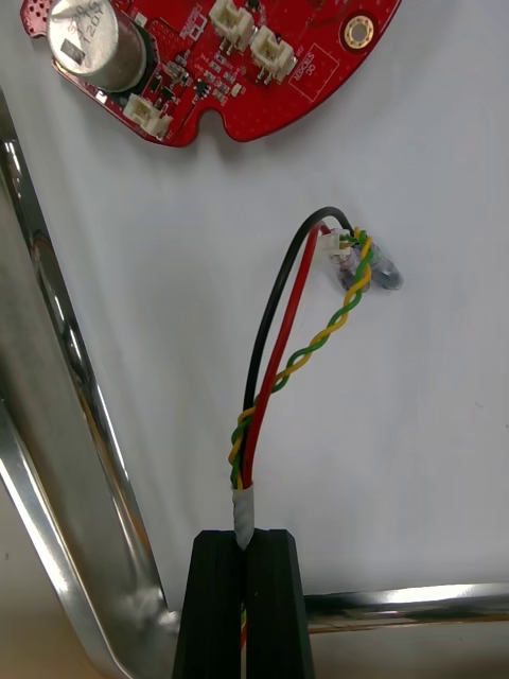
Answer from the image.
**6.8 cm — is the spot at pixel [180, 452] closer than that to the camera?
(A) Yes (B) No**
(B) No

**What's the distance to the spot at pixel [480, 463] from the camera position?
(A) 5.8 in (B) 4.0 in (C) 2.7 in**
(A) 5.8 in

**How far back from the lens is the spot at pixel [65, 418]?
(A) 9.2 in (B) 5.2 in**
(B) 5.2 in

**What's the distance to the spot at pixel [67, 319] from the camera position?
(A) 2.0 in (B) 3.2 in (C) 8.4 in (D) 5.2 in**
(D) 5.2 in

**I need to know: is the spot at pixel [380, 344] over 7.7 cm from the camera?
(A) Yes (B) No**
(A) Yes

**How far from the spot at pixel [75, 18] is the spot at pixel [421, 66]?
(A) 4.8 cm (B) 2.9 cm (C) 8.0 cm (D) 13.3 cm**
(C) 8.0 cm

